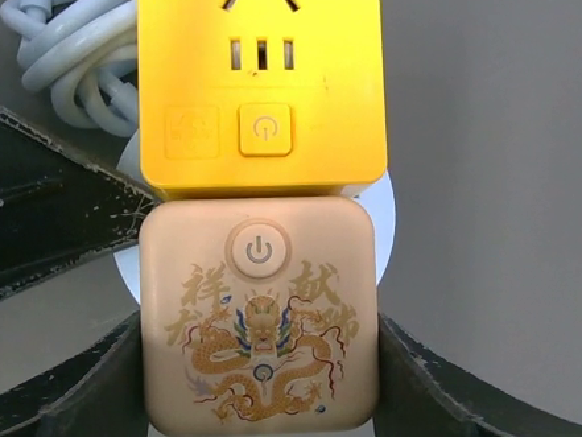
the spot at pixel (107,295) camera depth	20 centimeters
measured distance the tan plug at (260,320) to the round pale blue disc at (386,214)	9 centimeters
depth at the round pale blue disc at (386,214)	19 centimeters
measured distance the yellow socket at (261,69) to the spot at pixel (107,295)	12 centimeters
